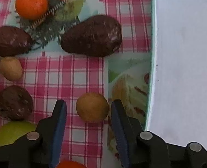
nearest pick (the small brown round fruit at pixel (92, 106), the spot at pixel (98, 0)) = The small brown round fruit at pixel (92, 106).
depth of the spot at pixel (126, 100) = 145 mm.
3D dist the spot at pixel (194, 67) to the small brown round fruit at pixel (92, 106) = 98 mm.
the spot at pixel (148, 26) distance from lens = 152 mm.
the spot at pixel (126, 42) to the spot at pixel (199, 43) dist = 73 mm.
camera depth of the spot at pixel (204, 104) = 133 mm.
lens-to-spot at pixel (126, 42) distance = 152 mm.
